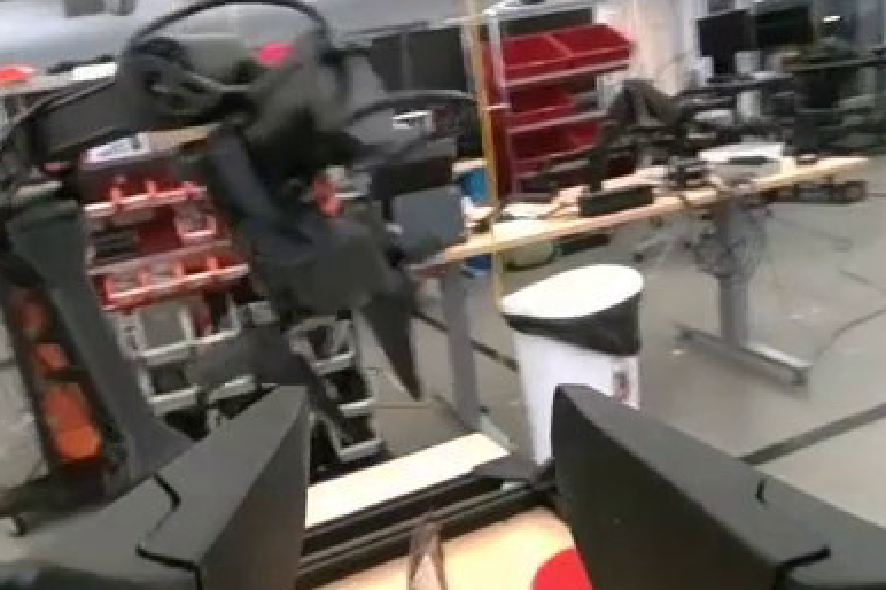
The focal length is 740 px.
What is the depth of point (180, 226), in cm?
225.3
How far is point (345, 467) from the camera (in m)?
2.404
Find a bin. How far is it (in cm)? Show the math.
Pixel: (570, 315)
Edges: (520, 370), (638, 353)
Size in the image = √((638 − 520)² + (370 − 353)²) = 119 px
Actual size ≈ 36.1 cm
Distance = focal length × actual size ÷ size in the image = 740 × 36.1 ÷ 119 = 224.5 cm
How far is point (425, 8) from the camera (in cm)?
531.5
